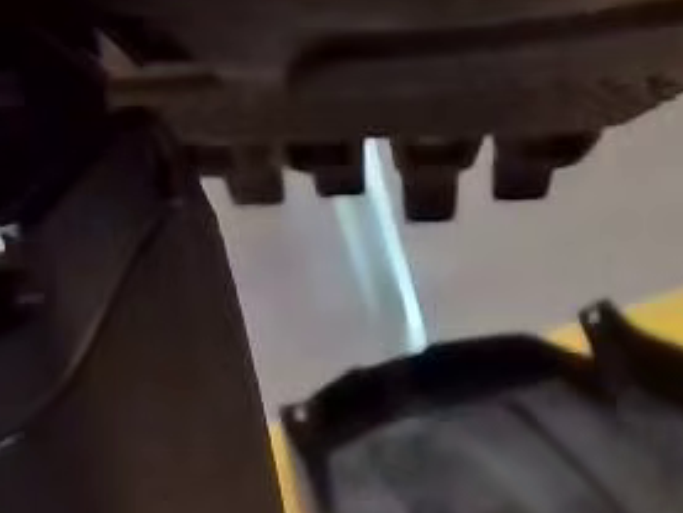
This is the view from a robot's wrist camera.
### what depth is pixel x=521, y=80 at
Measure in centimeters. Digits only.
7

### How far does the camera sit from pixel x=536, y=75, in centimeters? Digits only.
7

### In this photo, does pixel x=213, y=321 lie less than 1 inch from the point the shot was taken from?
no

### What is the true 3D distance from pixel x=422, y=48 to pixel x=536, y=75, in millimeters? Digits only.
12

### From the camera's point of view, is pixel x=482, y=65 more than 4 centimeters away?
yes

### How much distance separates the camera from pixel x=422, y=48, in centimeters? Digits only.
7

